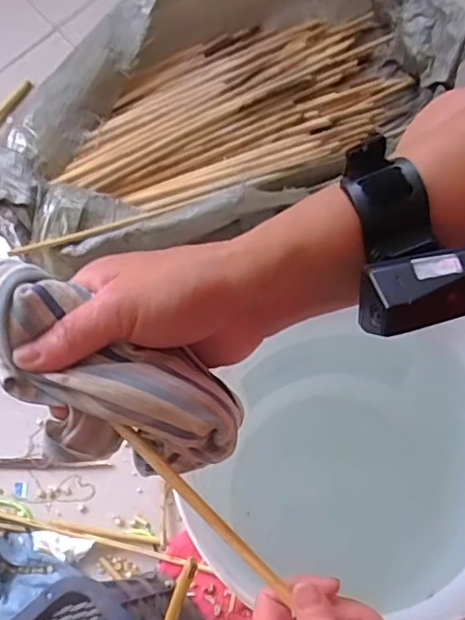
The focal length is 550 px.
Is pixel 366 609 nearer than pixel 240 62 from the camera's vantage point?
Yes

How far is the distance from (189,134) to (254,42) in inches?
8.26

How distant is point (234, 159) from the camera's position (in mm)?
905

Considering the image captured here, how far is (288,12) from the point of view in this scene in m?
1.09

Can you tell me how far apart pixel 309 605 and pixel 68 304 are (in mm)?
190

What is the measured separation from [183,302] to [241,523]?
1.596 ft

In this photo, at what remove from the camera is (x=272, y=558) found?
64.0cm

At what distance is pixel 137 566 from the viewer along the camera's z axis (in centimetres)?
73.2

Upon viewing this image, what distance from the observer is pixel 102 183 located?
892mm

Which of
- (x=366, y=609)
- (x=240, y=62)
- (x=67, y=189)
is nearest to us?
(x=366, y=609)

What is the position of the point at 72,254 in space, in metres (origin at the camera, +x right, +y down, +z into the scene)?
(-0.217, -0.061, 0.835)

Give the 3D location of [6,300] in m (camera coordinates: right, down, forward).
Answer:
(-0.104, 0.001, 0.278)

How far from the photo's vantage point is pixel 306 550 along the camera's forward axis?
636 millimetres

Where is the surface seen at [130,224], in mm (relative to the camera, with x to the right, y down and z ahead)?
(-135, -102, 830)

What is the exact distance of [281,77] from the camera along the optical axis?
965 millimetres

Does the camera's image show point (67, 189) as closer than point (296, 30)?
Yes

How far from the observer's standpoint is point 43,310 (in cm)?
27.9

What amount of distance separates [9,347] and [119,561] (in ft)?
1.85

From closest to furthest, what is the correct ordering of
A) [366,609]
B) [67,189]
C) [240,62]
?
[366,609] < [67,189] < [240,62]

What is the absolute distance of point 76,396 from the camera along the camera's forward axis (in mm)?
277

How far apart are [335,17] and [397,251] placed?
93.3 cm

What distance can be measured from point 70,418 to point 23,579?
58.0cm
